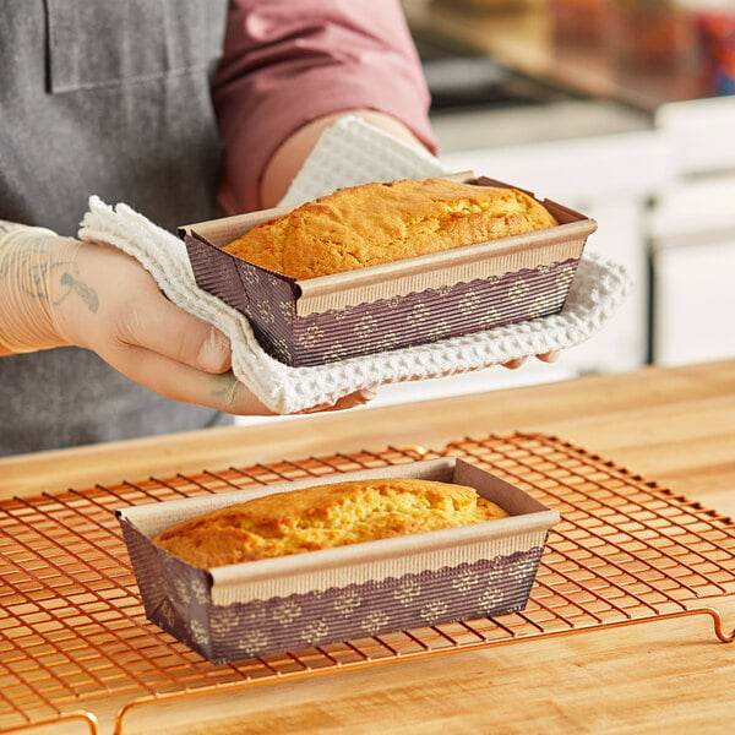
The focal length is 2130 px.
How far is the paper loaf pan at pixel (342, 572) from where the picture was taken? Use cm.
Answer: Around 86.7 cm.
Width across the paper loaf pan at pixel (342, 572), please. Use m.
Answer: Around 0.067 m.
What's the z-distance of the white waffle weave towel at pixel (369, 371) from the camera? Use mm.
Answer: Around 905 mm.
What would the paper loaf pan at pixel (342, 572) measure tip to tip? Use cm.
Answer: Around 16.5 cm.
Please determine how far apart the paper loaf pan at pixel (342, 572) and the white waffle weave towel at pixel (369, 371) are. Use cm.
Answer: Around 9.1 cm.
